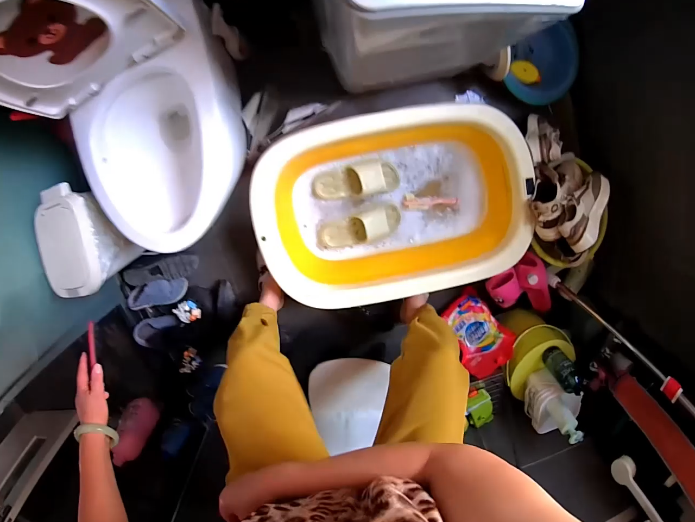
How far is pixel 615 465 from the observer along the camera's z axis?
0.546 metres

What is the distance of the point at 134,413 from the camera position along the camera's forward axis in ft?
3.728

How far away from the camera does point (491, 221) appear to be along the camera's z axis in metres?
0.948

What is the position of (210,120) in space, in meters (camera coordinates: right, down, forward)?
(-0.265, -0.279, 0.574)

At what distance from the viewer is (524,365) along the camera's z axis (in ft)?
2.998

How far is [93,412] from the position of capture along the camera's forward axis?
1.141 ft

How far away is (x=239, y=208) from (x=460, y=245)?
74.6 centimetres

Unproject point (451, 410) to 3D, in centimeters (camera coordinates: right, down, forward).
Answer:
(20.1, 28.0, 56.9)

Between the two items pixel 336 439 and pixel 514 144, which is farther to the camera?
pixel 336 439

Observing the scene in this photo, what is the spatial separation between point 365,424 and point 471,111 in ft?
3.274

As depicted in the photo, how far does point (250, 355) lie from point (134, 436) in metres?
0.974

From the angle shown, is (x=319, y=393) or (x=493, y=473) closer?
(x=493, y=473)

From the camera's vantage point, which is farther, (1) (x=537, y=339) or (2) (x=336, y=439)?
(2) (x=336, y=439)

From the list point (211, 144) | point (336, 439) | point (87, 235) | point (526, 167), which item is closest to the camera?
point (211, 144)

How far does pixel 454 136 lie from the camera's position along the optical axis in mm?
876

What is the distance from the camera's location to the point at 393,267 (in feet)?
2.940

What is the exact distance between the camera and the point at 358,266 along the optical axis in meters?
0.895

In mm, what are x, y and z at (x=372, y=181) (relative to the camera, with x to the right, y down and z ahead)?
(73, -227, 929)

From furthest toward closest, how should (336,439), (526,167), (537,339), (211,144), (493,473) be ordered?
(336,439)
(537,339)
(526,167)
(211,144)
(493,473)

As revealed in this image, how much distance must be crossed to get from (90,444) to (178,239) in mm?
474

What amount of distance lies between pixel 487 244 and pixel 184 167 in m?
0.857

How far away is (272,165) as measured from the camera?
2.692 ft

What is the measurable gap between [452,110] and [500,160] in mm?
210
